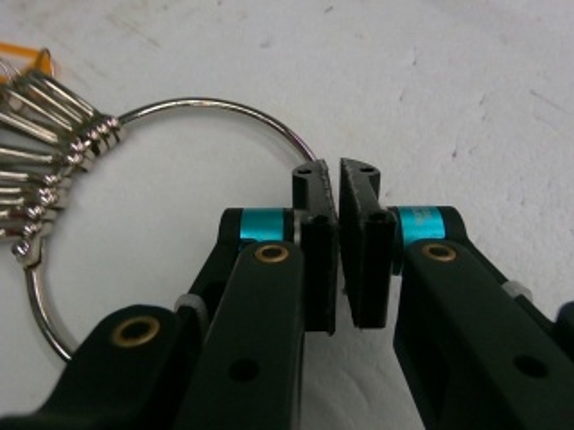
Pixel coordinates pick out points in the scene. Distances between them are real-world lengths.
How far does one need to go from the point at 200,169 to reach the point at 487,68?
4.34 inches

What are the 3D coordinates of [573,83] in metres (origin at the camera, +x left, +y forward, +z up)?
(-0.105, 0.138, 0.048)

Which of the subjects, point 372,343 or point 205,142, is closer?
point 372,343

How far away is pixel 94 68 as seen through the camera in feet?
0.465

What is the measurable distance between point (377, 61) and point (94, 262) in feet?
0.381

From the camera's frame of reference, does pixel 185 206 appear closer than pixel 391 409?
No

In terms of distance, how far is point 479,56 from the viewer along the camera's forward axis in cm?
14.4

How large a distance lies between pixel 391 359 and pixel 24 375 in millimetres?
89

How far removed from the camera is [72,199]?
4.61 inches

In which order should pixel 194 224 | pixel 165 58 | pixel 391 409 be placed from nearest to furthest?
pixel 391 409
pixel 194 224
pixel 165 58

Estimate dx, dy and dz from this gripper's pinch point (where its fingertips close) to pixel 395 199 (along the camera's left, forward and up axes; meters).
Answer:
(-0.020, 0.004, 0.011)

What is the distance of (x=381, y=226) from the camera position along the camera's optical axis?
7.5cm

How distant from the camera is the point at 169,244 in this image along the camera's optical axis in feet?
0.362

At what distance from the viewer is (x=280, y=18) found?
0.154m

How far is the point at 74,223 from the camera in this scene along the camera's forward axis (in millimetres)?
114

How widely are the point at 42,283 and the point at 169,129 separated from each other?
58 millimetres

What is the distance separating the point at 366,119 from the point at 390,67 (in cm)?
2.7

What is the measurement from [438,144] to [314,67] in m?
0.053

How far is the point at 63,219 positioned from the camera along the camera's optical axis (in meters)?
0.114

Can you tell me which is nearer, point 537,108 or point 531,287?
point 531,287

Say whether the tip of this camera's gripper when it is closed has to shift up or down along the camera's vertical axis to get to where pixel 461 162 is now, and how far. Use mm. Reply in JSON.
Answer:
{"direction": "up", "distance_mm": 23}

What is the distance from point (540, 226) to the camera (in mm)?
112

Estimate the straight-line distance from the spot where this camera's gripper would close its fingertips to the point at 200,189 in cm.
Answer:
4.2

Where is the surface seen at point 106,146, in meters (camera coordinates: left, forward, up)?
(0.056, 0.123, 0.022)

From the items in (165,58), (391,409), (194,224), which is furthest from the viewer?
(165,58)

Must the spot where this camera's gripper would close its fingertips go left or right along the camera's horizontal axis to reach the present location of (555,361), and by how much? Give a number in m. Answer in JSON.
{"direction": "right", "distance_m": 0.021}

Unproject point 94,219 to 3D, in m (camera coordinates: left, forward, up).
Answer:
(0.056, 0.114, -0.001)
